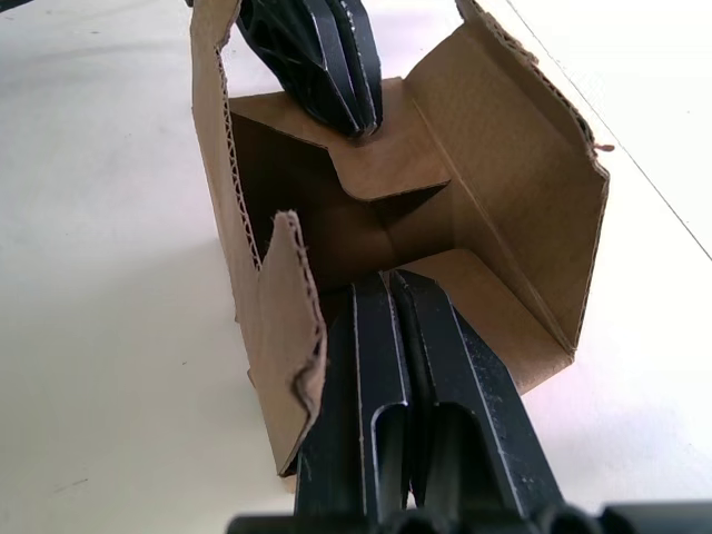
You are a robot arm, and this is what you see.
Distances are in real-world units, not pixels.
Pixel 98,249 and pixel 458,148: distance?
13.6 centimetres
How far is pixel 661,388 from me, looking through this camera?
15.7 centimetres
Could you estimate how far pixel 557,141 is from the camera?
8.9 centimetres
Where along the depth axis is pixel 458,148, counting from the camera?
12.3 centimetres
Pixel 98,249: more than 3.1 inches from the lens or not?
yes
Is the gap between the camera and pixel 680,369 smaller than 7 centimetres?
no
